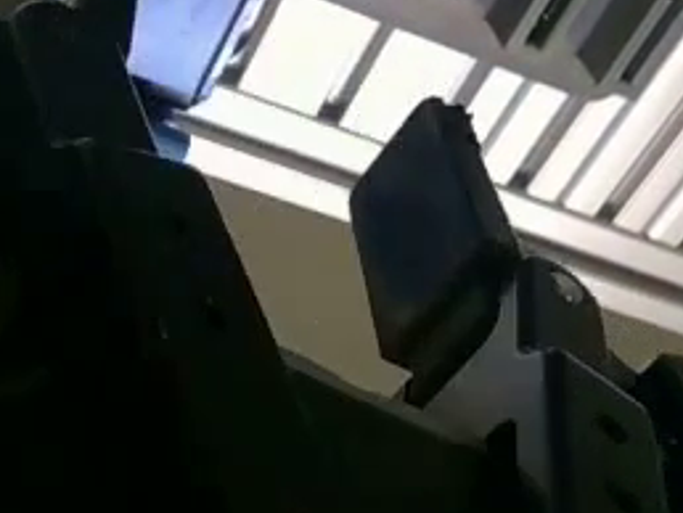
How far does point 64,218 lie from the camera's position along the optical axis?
8.4 cm

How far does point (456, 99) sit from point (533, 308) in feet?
0.87

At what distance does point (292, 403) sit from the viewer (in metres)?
0.08

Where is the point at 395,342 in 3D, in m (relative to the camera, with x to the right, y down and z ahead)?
(0.006, 0.010, 0.129)

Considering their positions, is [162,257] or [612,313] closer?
[162,257]

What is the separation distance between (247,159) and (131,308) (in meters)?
0.30

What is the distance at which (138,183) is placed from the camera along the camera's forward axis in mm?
86

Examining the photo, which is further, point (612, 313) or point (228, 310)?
point (612, 313)

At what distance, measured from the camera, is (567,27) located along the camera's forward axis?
0.34 meters

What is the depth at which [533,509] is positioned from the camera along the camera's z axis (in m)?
0.09

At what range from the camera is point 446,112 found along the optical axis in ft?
0.47

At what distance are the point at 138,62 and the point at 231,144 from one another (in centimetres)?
20.3

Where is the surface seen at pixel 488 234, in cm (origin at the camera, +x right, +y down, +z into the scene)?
(1.7, -0.3, 12.3)

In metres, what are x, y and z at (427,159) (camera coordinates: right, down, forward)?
(0.011, -0.013, 0.138)

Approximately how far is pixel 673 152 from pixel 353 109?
4.81 inches

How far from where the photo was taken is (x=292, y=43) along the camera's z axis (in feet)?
1.14

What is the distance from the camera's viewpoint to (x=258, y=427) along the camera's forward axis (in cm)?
7.2

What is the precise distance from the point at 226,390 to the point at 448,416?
0.134 feet

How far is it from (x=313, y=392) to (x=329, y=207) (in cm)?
30.4

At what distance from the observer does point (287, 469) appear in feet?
0.23
